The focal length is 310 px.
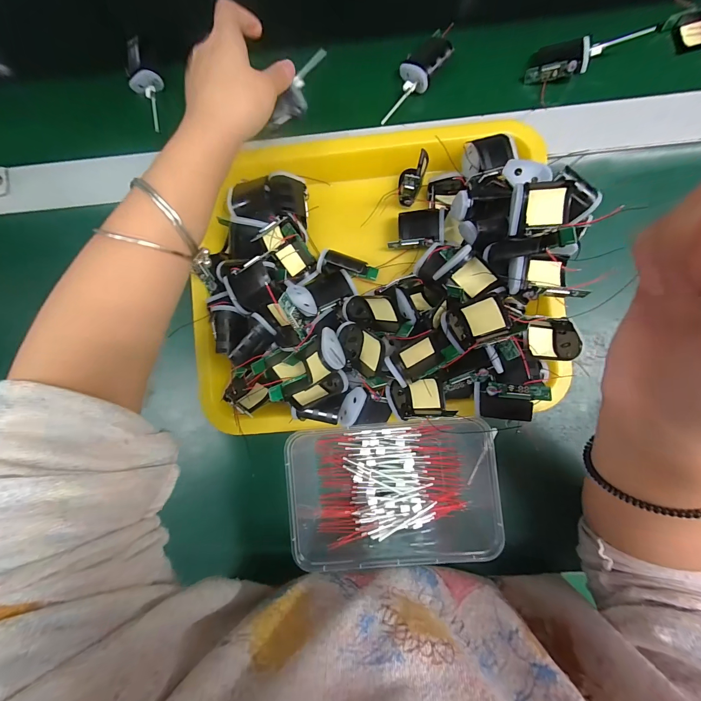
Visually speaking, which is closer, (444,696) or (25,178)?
(444,696)

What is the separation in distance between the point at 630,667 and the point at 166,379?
406 millimetres

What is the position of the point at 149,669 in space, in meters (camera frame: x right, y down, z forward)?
(-0.098, 0.154, 0.151)

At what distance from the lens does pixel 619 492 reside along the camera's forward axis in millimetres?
184

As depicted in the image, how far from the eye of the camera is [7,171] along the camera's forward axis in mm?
330

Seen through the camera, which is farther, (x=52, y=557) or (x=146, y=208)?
(x=146, y=208)

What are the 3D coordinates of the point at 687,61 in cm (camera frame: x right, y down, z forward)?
(35.2, -30.2, 32.6)

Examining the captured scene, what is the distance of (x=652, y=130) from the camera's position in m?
0.310

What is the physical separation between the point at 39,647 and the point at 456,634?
223 millimetres

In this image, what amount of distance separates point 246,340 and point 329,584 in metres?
0.203

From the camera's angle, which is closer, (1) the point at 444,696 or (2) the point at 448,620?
(1) the point at 444,696

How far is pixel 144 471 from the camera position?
0.574 feet

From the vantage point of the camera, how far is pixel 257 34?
27.0cm

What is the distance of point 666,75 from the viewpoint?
13.24 inches

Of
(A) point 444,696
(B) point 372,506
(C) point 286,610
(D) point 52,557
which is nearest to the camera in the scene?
(D) point 52,557

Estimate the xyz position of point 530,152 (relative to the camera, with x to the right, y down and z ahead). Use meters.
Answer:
(0.160, -0.176, 0.278)

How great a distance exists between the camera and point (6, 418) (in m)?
0.149

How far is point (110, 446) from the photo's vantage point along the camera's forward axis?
0.560ft

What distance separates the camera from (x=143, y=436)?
0.581 ft

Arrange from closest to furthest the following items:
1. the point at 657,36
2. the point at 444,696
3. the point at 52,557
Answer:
the point at 52,557, the point at 444,696, the point at 657,36

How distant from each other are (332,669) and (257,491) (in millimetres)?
180

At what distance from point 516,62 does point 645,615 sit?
48.1 centimetres

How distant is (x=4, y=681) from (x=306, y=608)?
0.524ft
